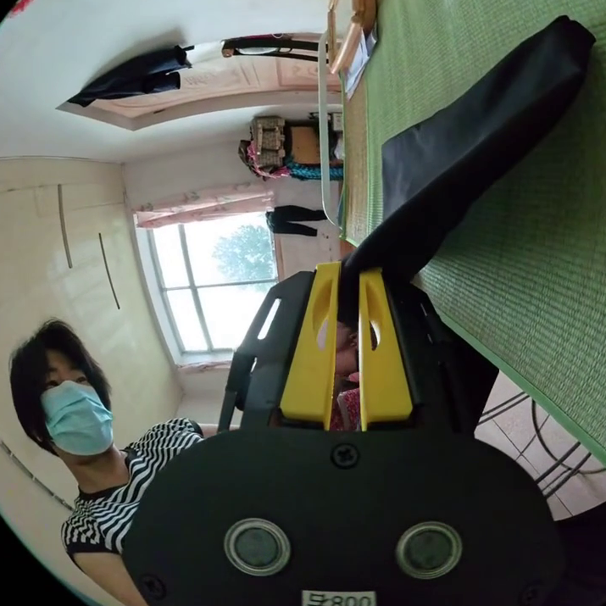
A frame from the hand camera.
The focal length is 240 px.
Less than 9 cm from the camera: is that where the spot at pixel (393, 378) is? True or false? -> true
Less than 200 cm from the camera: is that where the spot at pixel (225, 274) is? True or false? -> false
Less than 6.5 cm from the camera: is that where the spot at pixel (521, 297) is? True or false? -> false
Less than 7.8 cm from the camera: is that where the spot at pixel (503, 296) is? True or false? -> false
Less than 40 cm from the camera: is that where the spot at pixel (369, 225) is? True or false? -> false
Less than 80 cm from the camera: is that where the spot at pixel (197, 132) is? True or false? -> false
